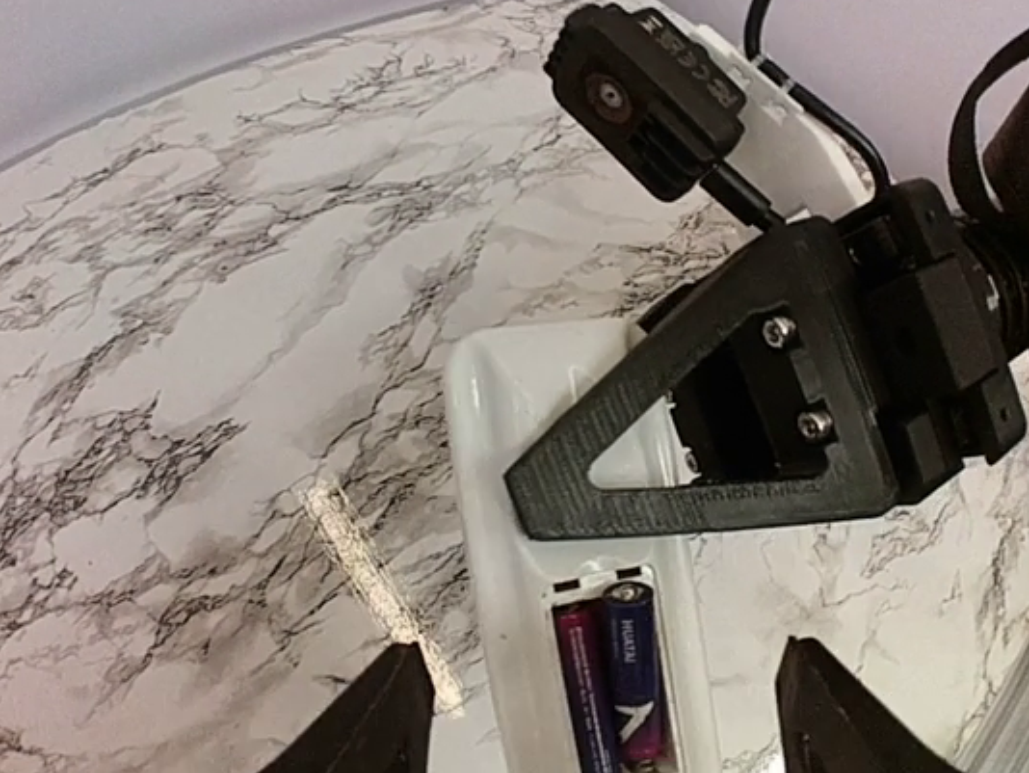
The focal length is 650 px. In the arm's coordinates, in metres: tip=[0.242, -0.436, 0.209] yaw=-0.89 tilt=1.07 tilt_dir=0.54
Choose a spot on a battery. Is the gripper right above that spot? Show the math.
Battery: at (633, 658)
Where the gripper would land: (565, 695)
Gap right in the picture: about 0.013 m
Gap up in the picture: about 0.008 m
Picture right, in the arm's axes = (cos(yaw), sin(yaw)) = (cos(-0.89), sin(-0.89)) = (0.629, -0.777)
Picture up, in the arm's axes = (-sin(yaw), cos(yaw)) = (0.777, 0.629)
Move = gap right * picture right + gap up * picture up = 0.013 * (0.629, -0.777) + 0.008 * (0.777, 0.629) = (0.014, -0.005) m
New position = tip + move = (0.242, -0.436) + (0.014, -0.005) = (0.256, -0.441) m
Distance to move = sqrt(0.014^2 + (-0.005)^2) = 0.015 m
Lined up (within 0.02 m)? 0.015 < 0.02, so yes
